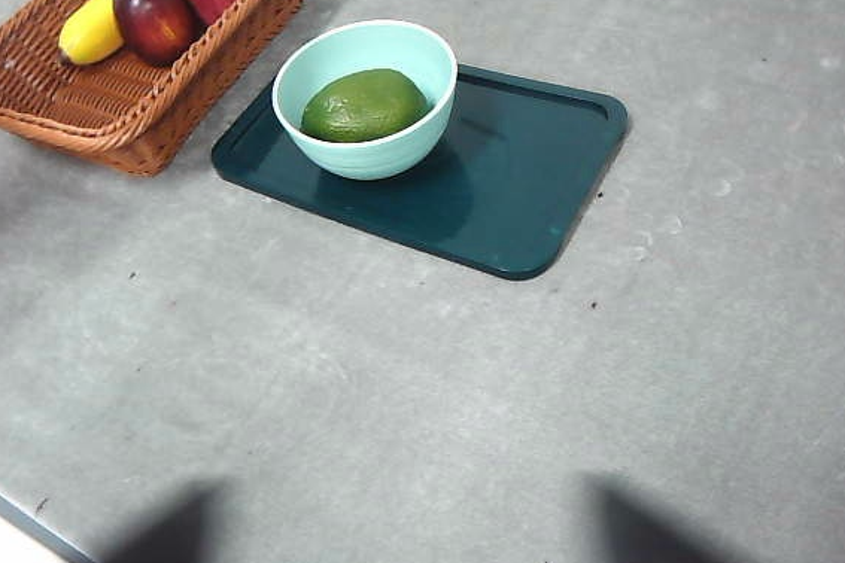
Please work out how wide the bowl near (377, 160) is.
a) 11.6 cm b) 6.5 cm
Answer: a) 11.6 cm
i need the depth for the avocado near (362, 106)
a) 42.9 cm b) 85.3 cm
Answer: a) 42.9 cm
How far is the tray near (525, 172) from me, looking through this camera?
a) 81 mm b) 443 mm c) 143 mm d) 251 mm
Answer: b) 443 mm
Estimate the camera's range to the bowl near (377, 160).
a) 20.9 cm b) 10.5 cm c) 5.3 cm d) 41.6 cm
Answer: d) 41.6 cm
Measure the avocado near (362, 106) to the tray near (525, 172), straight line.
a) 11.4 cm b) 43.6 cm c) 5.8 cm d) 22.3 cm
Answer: a) 11.4 cm
